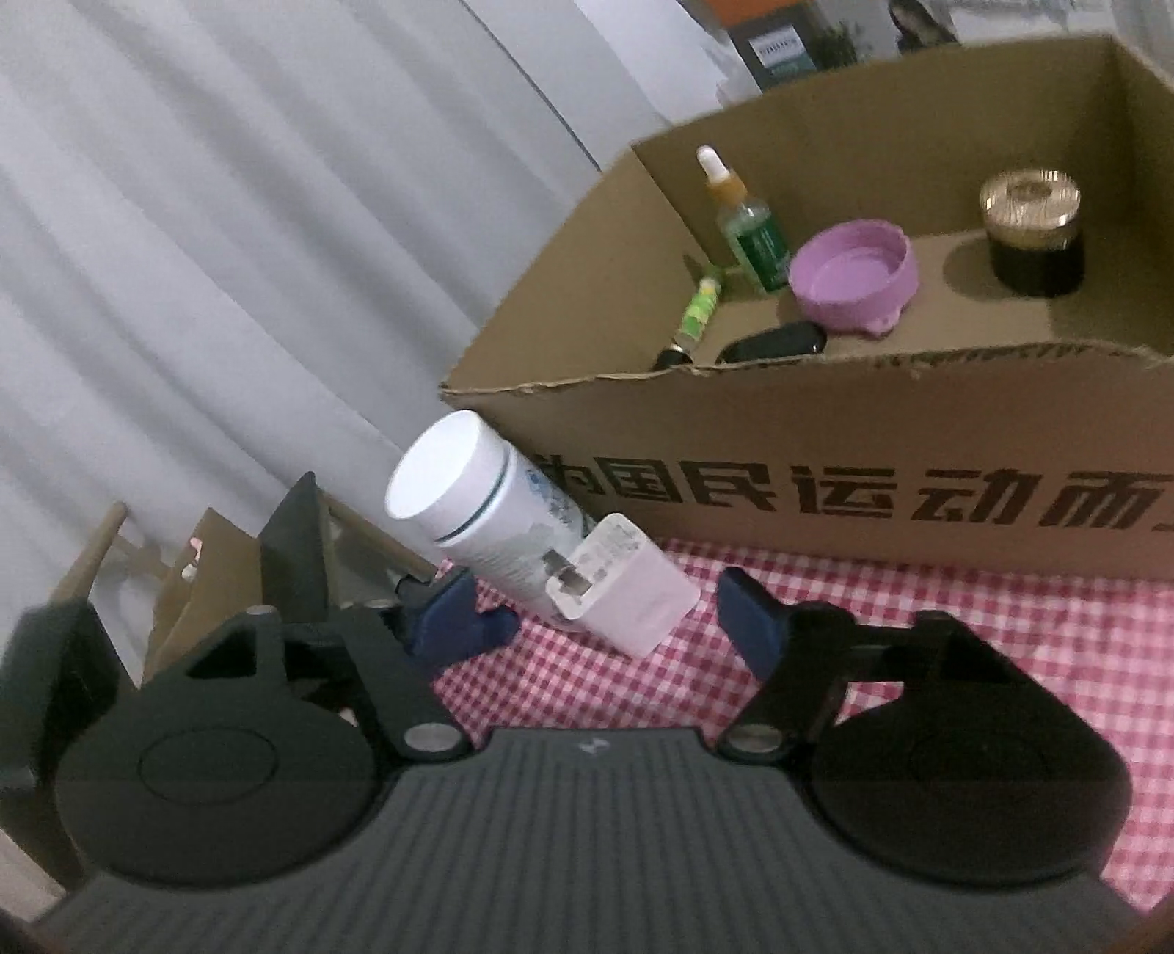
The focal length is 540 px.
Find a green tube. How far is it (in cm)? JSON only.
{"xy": [697, 315], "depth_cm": 33.9}
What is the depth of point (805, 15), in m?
0.70
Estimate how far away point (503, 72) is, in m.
1.16
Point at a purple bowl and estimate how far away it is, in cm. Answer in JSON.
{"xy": [855, 276], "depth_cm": 28.9}
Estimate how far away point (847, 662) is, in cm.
7.3
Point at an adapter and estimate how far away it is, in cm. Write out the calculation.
Location: (624, 585)
Endpoints: (587, 631), (660, 549)
Size in pixels = sqrt((660 - 587)^2 + (631 - 549)^2) = 110 px
True size ≈ 4.4 cm
Distance from the camera = focal length * true size / size in pixels = 540 * 4.4 / 110 = 21.6 cm
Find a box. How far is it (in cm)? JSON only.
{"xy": [842, 411], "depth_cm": 12.7}
